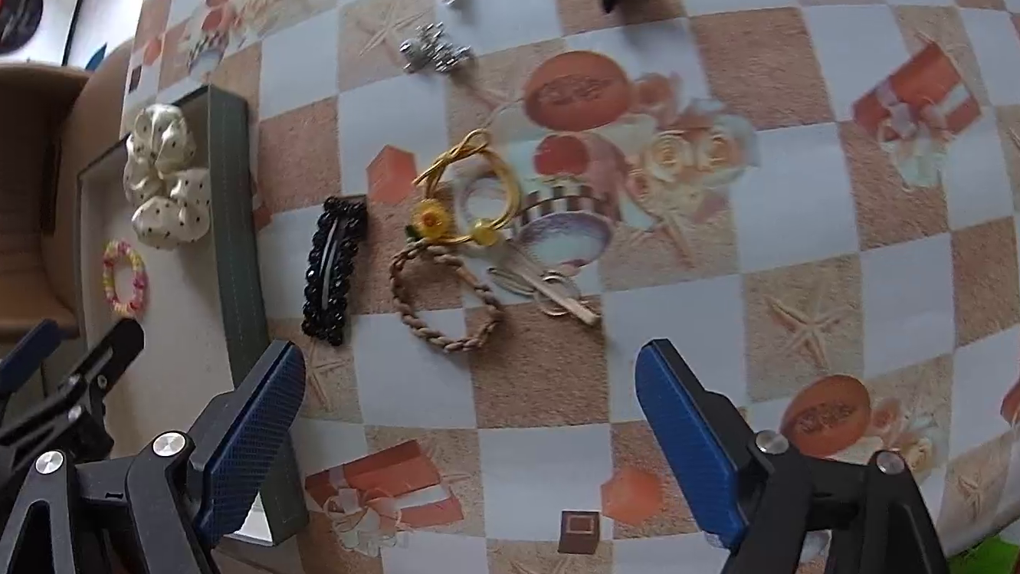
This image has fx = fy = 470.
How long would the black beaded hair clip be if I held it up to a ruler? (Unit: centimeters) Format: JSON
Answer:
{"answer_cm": 8.2}
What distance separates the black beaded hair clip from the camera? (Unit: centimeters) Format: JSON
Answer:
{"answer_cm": 24.5}
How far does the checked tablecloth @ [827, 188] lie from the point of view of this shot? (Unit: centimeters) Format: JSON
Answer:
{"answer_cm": 17.4}
